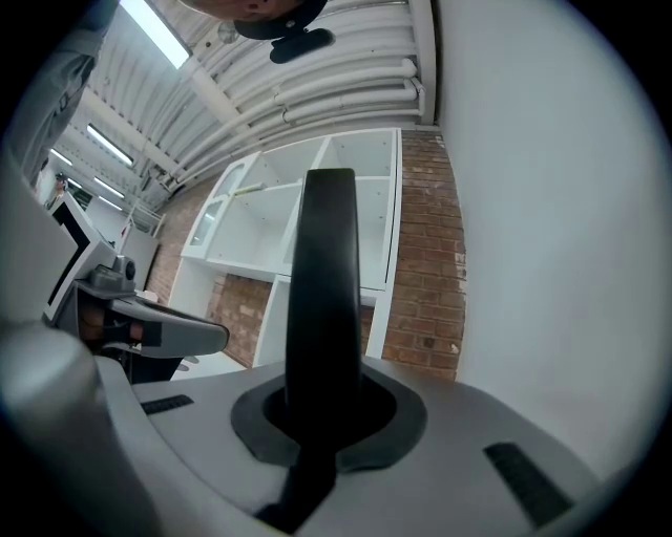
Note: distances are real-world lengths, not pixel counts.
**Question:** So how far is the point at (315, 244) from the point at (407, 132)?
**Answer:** It's about 54.7 in.

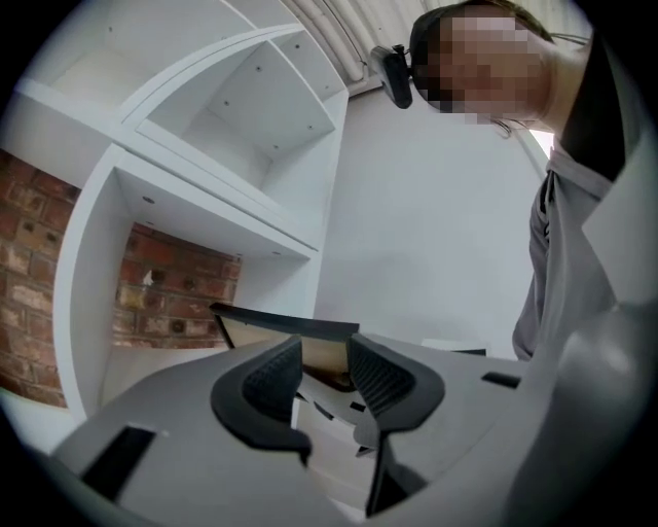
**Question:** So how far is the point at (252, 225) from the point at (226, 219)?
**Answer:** It's about 1.2 in.

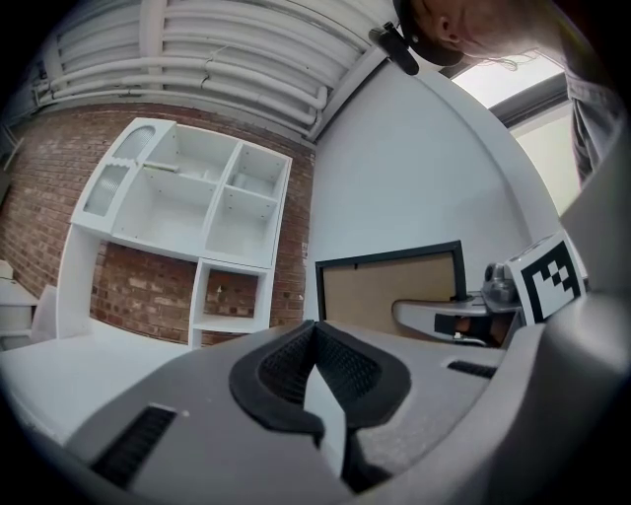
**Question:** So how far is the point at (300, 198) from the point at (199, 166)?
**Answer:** It's about 29.1 in.

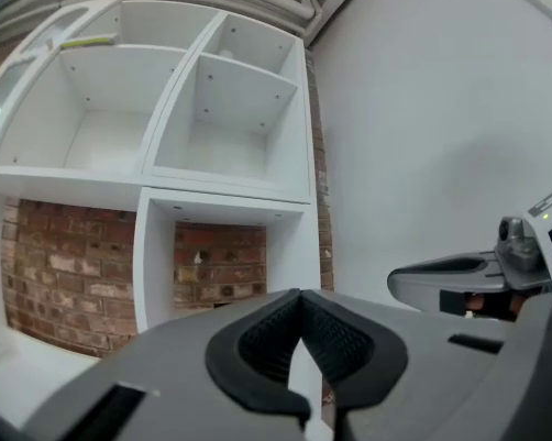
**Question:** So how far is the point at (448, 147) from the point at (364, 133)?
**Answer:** It's about 13.0 in.

